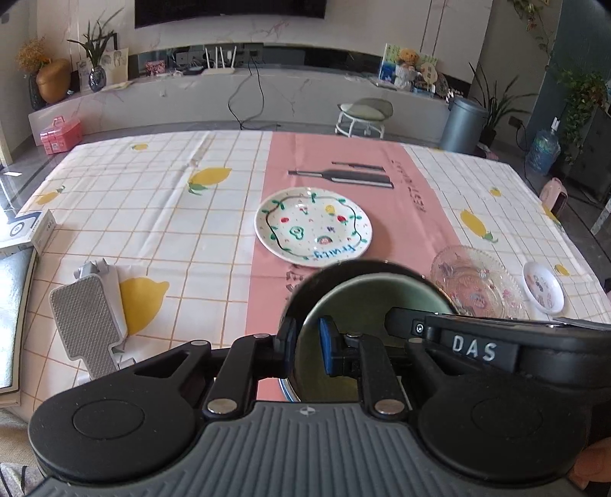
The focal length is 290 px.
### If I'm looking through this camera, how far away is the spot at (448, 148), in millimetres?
1598 millimetres

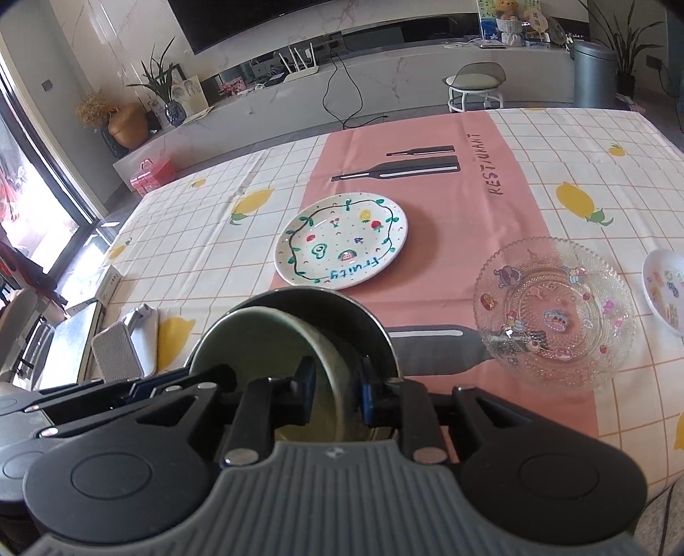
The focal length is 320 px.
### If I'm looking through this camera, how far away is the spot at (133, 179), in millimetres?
1766 millimetres

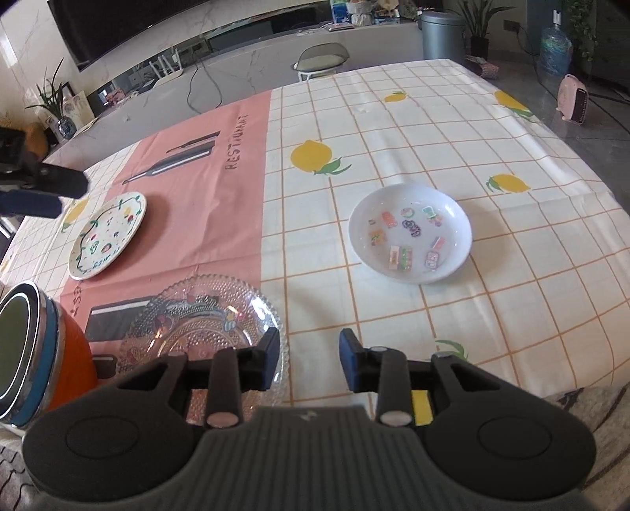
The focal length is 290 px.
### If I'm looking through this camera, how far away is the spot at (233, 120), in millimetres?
438 millimetres

